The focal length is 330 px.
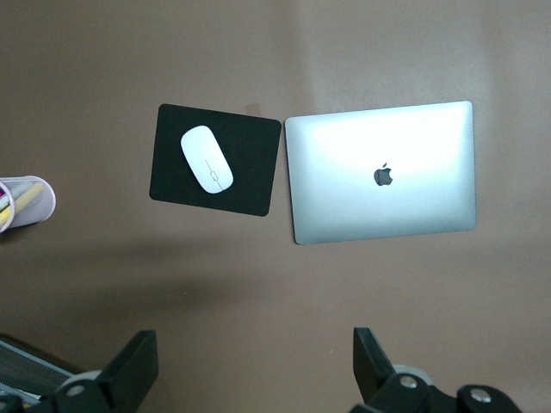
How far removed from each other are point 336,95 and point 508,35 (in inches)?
11.16

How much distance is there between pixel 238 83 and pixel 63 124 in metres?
0.304

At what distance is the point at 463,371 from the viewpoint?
58.6 centimetres

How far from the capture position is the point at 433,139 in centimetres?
53.8

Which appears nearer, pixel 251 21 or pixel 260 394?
pixel 251 21

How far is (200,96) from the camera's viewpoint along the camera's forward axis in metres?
0.545

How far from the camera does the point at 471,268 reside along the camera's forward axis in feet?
1.853

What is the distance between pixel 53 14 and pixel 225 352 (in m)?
0.634

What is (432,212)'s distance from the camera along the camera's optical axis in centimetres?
55.2

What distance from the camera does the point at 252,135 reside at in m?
0.549

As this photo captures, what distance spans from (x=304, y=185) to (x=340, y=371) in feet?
1.109

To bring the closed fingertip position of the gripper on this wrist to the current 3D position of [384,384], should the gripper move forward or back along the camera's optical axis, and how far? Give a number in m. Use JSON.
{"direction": "back", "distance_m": 0.055}

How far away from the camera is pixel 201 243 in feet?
1.878

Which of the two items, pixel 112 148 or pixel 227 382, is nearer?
pixel 112 148

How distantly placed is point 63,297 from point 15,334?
0.381ft

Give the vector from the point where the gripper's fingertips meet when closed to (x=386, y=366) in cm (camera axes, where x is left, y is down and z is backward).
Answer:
(-4.8, -0.8, 4.9)

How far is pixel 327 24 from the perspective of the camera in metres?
0.527

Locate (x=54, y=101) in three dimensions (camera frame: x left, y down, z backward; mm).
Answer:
(373, -182, -551)

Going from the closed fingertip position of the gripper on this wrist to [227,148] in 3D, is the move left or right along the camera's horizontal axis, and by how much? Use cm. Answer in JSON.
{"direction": "left", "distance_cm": 7.3}

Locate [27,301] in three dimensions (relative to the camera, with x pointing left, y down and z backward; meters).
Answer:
(0.449, 0.164, -0.593)

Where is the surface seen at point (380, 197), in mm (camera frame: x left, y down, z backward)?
(-168, -21, -551)

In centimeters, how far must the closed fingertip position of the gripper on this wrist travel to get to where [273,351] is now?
46.7

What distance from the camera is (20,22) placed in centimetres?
53.8

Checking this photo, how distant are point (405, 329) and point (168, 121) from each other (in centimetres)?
53.9
